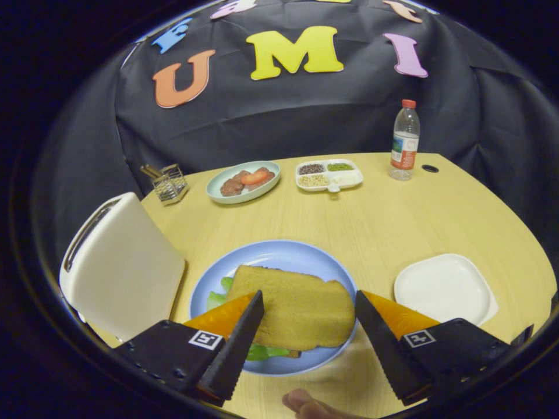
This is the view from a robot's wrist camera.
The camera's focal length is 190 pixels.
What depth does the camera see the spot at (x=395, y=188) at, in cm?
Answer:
37.7 centimeters
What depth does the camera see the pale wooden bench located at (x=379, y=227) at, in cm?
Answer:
28.8 centimeters
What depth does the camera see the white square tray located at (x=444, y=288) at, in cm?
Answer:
14.6 centimeters
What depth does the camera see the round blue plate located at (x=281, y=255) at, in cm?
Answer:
25.8 centimeters
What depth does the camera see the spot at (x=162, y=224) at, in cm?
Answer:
41.9 centimeters
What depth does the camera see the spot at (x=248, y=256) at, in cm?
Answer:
25.6 centimeters
